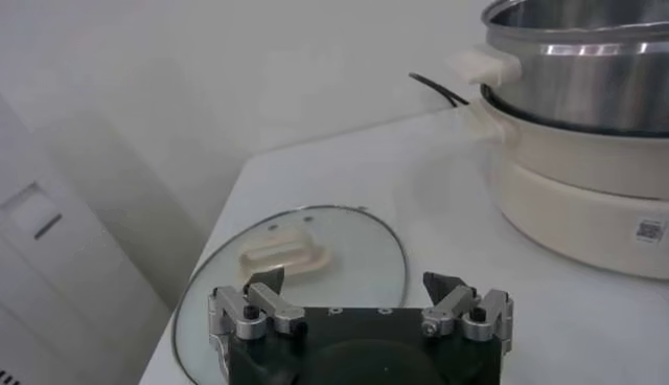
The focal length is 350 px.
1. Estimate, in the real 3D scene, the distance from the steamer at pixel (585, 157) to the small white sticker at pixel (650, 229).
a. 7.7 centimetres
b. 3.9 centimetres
a
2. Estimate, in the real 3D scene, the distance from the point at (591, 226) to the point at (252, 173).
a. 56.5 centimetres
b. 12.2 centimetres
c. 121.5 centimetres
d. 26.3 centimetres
a
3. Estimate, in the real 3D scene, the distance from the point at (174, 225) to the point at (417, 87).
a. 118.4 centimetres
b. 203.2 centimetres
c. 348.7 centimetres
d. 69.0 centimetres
d
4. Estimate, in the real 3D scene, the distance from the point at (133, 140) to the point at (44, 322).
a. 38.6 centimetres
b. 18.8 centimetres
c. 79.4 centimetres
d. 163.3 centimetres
a
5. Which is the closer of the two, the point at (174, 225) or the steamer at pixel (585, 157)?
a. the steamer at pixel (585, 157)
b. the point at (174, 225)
a
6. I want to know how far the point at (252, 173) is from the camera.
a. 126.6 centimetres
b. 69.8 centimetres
b
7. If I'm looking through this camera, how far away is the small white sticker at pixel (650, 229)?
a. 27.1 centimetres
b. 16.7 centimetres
a
